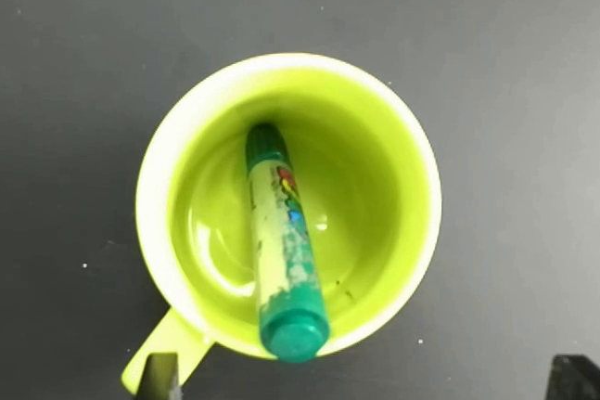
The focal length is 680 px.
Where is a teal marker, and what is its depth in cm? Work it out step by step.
Pixel: (284, 241)
Opposite edges: (252, 245), (309, 239)
Span in pixels = sqrt((309 - 252)^2 + (245 - 239)^2) = 57 px
Real span ≈ 1.8 cm
Depth = focal length * real span / span in pixels = 680 * 1.8 / 57 = 21.5 cm
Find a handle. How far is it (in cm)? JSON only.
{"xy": [171, 334], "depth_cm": 20.6}
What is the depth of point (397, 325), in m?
0.290
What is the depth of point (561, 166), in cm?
28.4
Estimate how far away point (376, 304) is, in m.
0.200
